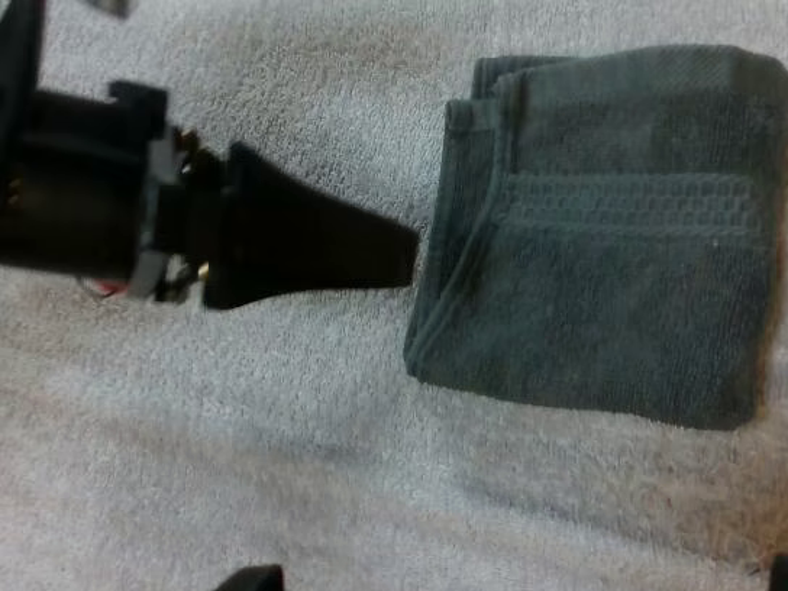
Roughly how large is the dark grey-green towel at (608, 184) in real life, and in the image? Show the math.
Physical size ~ 14.7 cm
Endpoints: (576, 407), (627, 53)
Size in pixels = sqrt((627 - 576)**2 + (407 - 53)**2) = 358 px
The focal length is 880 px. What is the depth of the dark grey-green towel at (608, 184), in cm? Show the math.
Depth = focal length * physical size / size in pixels = 880 * 14.7 / 358 = 36.1 cm
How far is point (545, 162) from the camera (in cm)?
37.8
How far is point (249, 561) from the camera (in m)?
0.422
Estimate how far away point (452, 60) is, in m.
0.422
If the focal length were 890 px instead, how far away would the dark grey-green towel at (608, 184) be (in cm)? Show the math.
Depth = focal length * physical size / size in pixels = 890 * 14.7 / 358 = 36.5 cm
